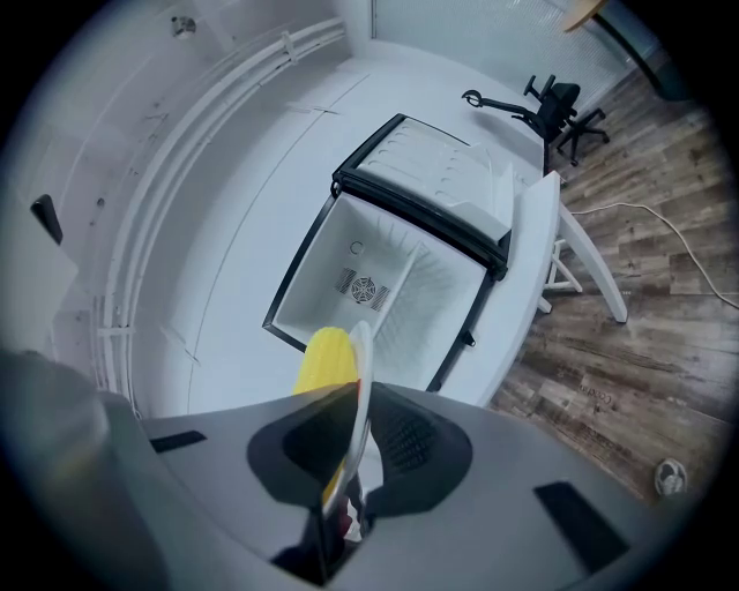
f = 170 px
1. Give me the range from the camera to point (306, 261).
41.3 centimeters.
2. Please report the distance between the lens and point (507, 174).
37.8 centimeters.
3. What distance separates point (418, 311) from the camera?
60.6 centimeters.
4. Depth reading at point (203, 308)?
103.6 centimeters.
